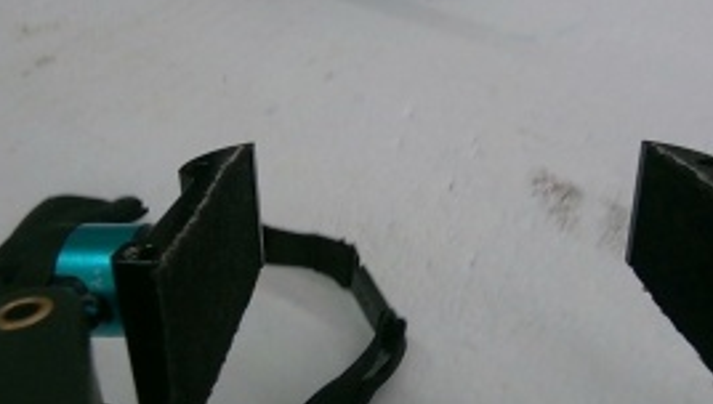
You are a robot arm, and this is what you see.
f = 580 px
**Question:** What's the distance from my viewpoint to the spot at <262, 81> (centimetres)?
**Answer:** About 24.7 cm

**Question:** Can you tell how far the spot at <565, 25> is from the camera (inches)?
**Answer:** About 11.1 in

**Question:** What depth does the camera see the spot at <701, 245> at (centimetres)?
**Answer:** About 8.4 cm

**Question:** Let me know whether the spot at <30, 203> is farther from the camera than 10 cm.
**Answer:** Yes

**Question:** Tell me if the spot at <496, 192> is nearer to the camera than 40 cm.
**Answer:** Yes

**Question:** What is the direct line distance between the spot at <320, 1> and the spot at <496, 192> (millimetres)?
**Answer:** About 155 mm

